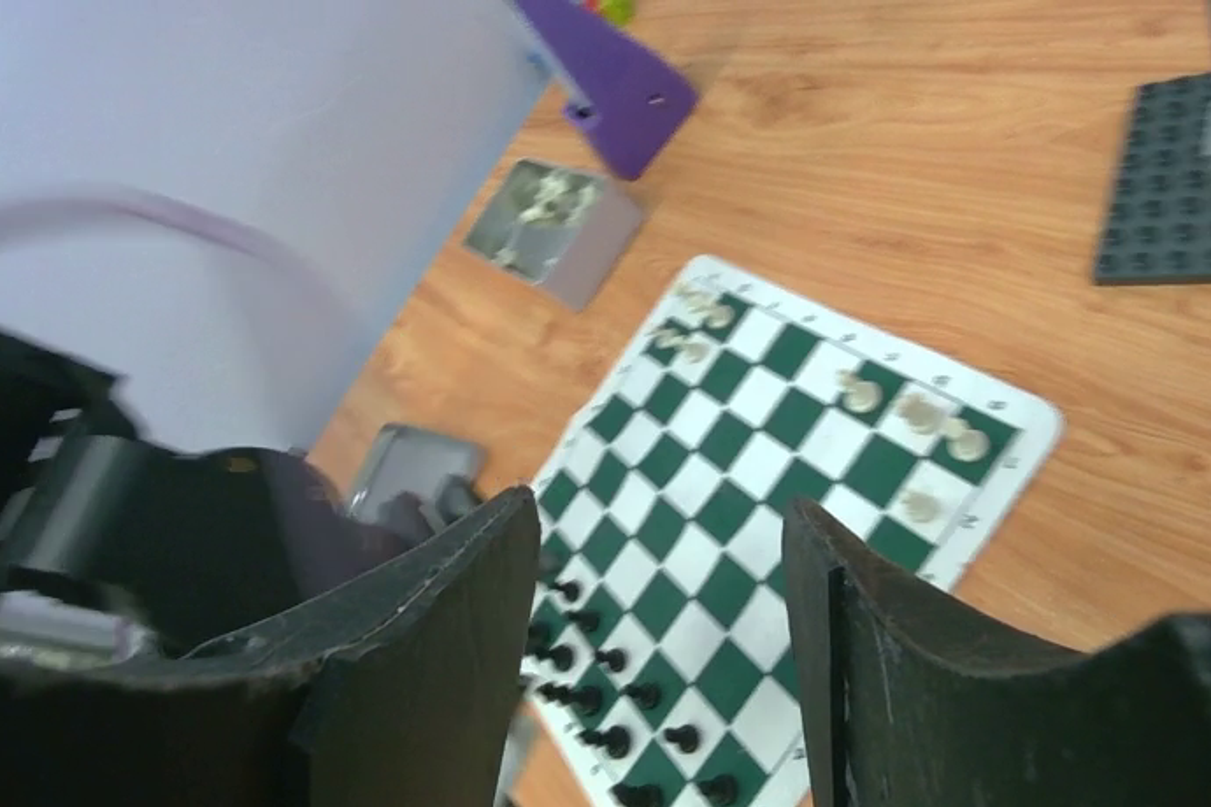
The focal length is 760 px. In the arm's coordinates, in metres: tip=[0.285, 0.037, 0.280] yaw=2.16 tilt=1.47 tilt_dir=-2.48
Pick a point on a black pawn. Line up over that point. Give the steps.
Black pawn: pixel (718, 790)
Where the gripper would land: (1015, 721)
Offset right in the picture ≈ -0.156 m
Offset up in the picture ≈ -0.018 m
Picture right, in the arm's axes = (cos(yaw), sin(yaw)) = (cos(2.16), sin(2.16)) = (-0.556, 0.831)
Picture up, in the arm's axes = (-sin(yaw), cos(yaw)) = (-0.831, -0.556)
Move = offset right · picture right + offset up · picture up = -0.156 · (-0.556, 0.831) + (-0.018) · (-0.831, -0.556) = (0.102, -0.120) m
New position = tip + move = (0.285, 0.037) + (0.102, -0.120) = (0.387, -0.083) m
Distance to move = √(0.102² + (-0.120)²) = 0.157 m
Lined up before the move (within 0.02 m)? 0.157 ≥ 0.02, so no
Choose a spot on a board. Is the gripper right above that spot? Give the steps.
Board: pixel (734, 421)
Where the gripper would land: (1015, 721)
Offset right in the picture ≈ -0.139 m
Offset up in the picture ≈ 0.207 m
Picture right, in the arm's axes = (cos(yaw), sin(yaw)) = (cos(2.16), sin(2.16)) = (-0.556, 0.831)
Picture up, in the arm's axes = (-sin(yaw), cos(yaw)) = (-0.831, -0.556)
Move = offset right · picture right + offset up · picture up = -0.139 · (-0.556, 0.831) + 0.207 · (-0.831, -0.556) = (-0.095, -0.231) m
New position = tip + move = (0.285, 0.037) + (-0.095, -0.231) = (0.190, -0.194) m
Distance to move = √((-0.095)² + (-0.231)²) = 0.250 m
Lined up (within 0.02 m)? 0.250 ≥ 0.02, so no
